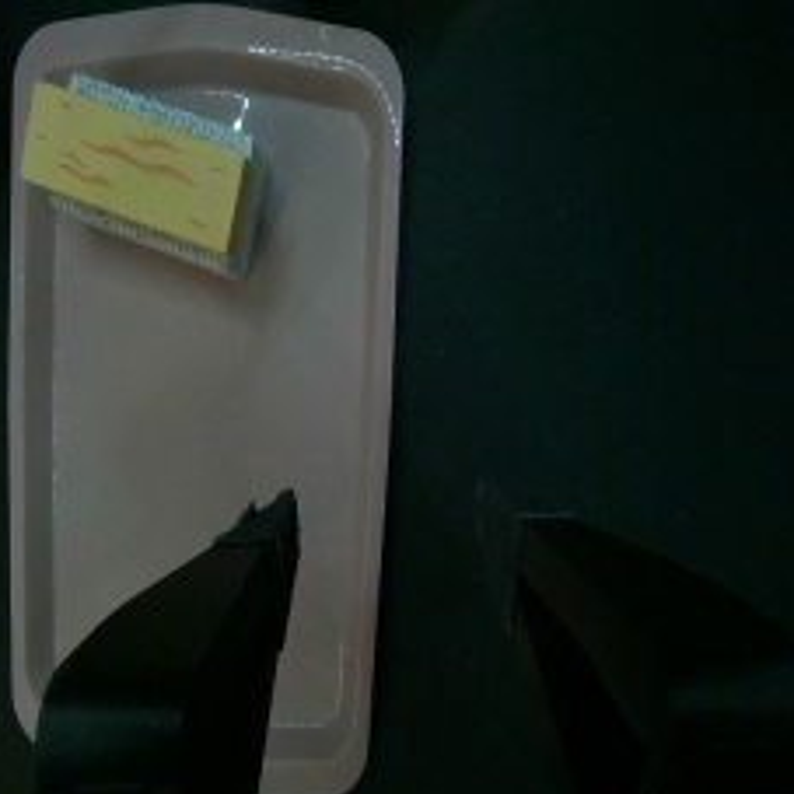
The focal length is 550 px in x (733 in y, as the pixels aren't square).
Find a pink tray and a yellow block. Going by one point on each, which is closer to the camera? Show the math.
Pink tray: pixel (215, 421), depth ≈ 23.5 cm
Yellow block: pixel (145, 173), depth ≈ 19.5 cm
Compare the depths: 19.5 < 23.5
Answer: yellow block
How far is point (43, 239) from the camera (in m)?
0.238
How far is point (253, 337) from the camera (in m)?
0.233
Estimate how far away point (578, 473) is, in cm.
23.3
